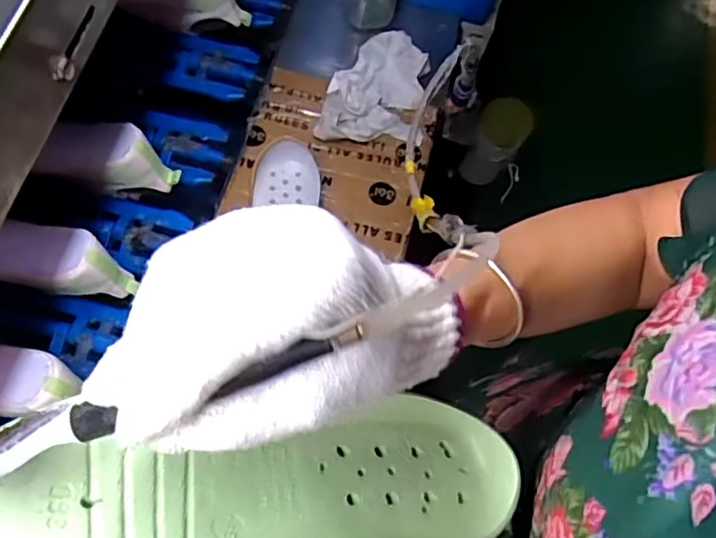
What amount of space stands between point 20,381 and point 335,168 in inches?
16.88

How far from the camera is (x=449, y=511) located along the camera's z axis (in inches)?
12.30

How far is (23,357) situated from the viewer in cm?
57.4

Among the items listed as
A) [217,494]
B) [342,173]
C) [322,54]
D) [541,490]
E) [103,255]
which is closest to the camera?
[217,494]

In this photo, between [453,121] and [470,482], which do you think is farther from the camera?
[453,121]

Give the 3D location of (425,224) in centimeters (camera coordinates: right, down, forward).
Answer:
(5.2, -3.4, 47.8)

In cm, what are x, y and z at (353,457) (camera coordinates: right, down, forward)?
(-0.3, 9.8, 30.7)

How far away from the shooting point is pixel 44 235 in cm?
64.3

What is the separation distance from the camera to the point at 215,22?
32.55 inches

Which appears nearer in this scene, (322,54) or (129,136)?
(129,136)

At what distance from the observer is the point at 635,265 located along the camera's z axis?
1.159 feet

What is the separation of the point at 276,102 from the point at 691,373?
25.58 inches

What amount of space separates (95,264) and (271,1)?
0.496 m

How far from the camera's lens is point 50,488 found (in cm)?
23.3

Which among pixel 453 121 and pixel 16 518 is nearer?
pixel 16 518

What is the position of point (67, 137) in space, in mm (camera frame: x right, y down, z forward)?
(-339, -153, 684)

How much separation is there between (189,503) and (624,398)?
0.192 m

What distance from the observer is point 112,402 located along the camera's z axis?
204mm

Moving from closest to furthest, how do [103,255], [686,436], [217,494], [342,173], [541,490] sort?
[686,436] → [217,494] → [541,490] → [103,255] → [342,173]

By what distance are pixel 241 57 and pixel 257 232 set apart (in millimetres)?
694

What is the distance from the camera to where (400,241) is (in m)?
0.733

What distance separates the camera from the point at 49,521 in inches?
8.87

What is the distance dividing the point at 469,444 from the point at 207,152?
1.882 ft
